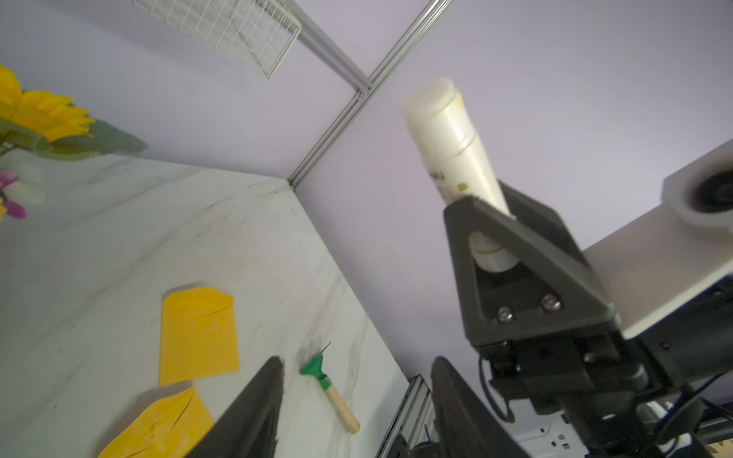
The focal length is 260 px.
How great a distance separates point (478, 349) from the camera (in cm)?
14.6

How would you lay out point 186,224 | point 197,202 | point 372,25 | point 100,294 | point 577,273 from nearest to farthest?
point 577,273 < point 100,294 < point 186,224 < point 197,202 < point 372,25

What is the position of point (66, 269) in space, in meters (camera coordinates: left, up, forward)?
(0.387, -0.054, 0.337)

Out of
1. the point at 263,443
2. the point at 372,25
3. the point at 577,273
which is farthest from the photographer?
the point at 372,25

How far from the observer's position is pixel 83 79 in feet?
1.30

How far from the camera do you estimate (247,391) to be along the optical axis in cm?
7.6

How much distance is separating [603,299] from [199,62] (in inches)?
24.44

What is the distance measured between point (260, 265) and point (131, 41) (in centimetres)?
41.4

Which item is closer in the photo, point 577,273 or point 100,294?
point 577,273

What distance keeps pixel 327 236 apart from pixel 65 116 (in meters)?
0.73

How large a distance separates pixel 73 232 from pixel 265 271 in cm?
30.2

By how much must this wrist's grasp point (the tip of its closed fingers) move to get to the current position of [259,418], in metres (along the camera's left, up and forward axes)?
(0.027, 0.002, -0.026)

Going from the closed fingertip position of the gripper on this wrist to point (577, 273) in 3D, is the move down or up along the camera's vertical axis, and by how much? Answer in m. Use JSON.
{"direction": "up", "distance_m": 0.029}

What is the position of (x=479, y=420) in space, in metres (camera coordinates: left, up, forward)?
(-0.031, -0.047, 0.067)

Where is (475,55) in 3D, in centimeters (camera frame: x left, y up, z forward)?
(-29.5, 41.0, 66.1)

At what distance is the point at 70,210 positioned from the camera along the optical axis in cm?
37.9

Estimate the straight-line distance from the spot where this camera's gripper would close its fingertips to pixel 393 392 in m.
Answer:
0.66

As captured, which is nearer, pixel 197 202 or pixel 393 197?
pixel 197 202

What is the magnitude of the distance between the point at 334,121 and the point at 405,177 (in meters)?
0.30

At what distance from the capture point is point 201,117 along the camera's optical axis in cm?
55.5

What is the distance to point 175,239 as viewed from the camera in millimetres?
470

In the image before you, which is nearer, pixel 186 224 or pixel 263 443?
pixel 263 443

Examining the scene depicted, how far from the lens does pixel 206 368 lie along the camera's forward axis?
0.39 metres

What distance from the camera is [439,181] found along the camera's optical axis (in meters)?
0.12

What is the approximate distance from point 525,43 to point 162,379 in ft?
3.04

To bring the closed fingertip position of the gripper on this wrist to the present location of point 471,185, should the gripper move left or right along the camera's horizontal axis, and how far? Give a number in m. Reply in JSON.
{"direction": "right", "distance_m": 0.050}

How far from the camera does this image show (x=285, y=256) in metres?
0.65
